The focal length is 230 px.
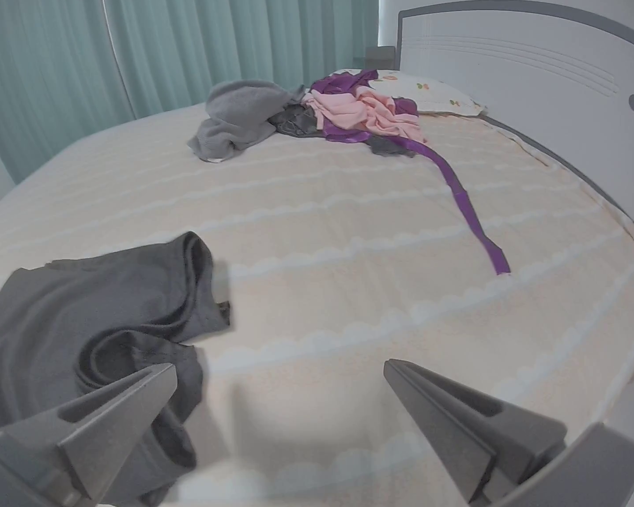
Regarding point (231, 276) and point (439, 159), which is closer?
point (231, 276)

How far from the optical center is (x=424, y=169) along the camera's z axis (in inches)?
13.27

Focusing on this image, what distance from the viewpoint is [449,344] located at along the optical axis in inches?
5.75

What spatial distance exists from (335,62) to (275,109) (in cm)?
129.7

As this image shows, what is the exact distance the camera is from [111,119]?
1.05 meters

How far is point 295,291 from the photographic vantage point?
0.572 feet

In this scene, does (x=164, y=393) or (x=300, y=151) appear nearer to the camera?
(x=164, y=393)

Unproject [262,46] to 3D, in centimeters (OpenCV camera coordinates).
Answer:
(-27.2, -126.1, 107.2)

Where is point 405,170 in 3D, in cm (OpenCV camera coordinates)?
(13.6, -12.4, 33.1)

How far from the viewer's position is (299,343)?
0.14m

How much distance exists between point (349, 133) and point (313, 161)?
0.14m

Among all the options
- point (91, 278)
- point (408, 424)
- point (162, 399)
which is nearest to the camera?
point (162, 399)

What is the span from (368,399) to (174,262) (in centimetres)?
17.0

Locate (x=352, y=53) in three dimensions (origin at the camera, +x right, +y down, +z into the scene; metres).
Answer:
(0.289, -1.320, 1.238)

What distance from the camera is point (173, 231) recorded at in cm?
22.1

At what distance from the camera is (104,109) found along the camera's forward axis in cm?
99.0

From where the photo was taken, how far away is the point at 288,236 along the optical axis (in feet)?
0.72

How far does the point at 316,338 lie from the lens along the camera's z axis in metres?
0.15

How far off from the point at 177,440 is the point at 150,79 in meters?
1.80

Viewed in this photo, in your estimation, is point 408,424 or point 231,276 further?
point 231,276

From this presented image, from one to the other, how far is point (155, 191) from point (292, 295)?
278mm

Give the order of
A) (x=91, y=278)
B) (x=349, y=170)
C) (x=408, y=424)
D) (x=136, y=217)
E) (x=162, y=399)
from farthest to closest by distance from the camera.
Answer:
(x=349, y=170), (x=136, y=217), (x=91, y=278), (x=408, y=424), (x=162, y=399)

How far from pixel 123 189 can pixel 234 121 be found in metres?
0.23
